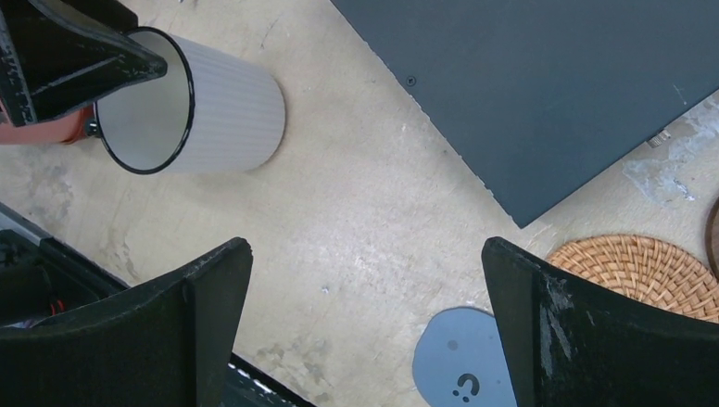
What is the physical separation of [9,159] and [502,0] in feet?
1.92

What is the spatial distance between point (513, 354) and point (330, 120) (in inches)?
8.66

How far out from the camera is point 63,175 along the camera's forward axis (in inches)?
17.82

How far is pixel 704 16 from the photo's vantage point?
0.17 metres

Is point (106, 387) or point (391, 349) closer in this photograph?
point (106, 387)

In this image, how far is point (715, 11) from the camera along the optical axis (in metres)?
0.16

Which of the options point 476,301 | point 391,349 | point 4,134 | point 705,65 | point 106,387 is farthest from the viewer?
point 4,134

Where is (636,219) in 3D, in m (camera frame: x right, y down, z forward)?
(0.155, 0.009, 0.219)

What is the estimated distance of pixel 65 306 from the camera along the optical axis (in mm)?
450

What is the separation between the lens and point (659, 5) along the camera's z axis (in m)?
0.17

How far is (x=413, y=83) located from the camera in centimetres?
22.4

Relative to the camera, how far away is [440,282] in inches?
10.70

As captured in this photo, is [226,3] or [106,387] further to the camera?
[226,3]

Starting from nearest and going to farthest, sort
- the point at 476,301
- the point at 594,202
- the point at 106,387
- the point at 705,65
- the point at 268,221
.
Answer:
the point at 106,387, the point at 705,65, the point at 594,202, the point at 476,301, the point at 268,221

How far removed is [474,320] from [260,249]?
0.588 feet

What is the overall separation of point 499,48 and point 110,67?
210 millimetres

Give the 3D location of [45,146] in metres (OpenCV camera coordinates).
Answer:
(-0.356, -0.065, 0.462)

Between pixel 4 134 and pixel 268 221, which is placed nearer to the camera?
pixel 268 221

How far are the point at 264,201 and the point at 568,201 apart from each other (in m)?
0.22

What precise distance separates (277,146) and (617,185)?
0.23 metres

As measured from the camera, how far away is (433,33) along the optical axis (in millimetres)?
217

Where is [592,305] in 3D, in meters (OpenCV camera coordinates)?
(0.048, 0.021, 0.081)

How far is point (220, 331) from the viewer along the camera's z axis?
0.12m
